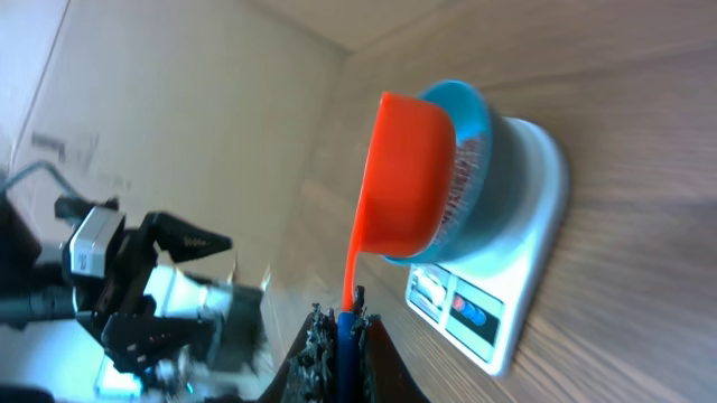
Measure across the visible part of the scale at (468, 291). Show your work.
Actual size ≈ 21.4 cm
Edge pixels: (450, 341), (529, 122)
Size in pixels = √((529 - 450)² + (341 - 122)²) = 233 px
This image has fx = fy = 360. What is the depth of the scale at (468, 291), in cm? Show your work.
Depth = focal length × actual size / size in pixels = 360 × 21.4 / 233 = 33.1 cm
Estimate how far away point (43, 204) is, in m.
0.861
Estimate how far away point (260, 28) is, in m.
0.947
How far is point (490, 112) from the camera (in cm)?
25.9
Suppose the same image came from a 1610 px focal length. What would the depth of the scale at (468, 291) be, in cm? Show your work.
Depth = focal length × actual size / size in pixels = 1610 × 21.4 / 233 = 147.9 cm
